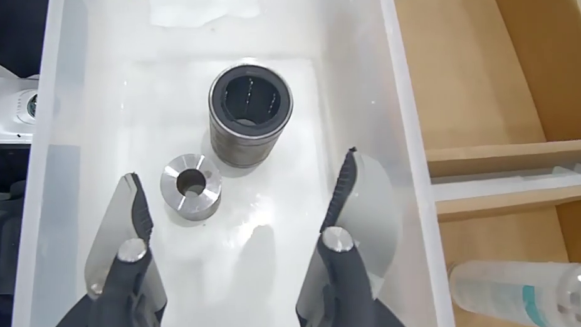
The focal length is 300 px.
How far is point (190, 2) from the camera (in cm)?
20.5
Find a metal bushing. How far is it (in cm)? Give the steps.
Location: (190, 184)
Opposite edges: (160, 187), (221, 187)
Size in the image = 221 - 160 = 61 px
Physical size: about 3.7 cm
Distance from the camera = focal length * physical size / size in the image = 300 * 3.7 / 61 = 18.2 cm
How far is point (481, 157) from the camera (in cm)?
18.7
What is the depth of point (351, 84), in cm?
21.3
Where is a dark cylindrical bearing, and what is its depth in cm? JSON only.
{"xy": [249, 97], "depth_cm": 20.6}
